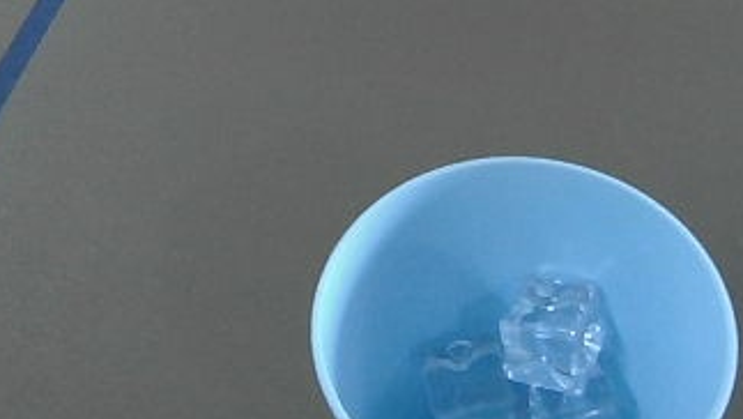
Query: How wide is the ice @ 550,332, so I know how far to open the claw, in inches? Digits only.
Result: 0.9
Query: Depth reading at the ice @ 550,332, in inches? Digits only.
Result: 9.0
